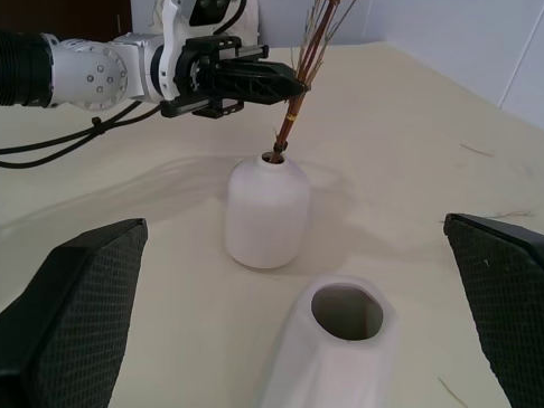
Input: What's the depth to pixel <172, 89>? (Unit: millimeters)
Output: 363 mm
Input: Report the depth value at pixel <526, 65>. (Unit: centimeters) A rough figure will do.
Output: 74 cm
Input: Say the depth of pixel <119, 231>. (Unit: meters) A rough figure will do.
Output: 0.09 m
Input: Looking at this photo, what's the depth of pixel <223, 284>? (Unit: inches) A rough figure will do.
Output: 15 in
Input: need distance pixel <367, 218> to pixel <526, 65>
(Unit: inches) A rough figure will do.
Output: 19 in
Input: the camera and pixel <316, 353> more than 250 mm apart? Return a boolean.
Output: false
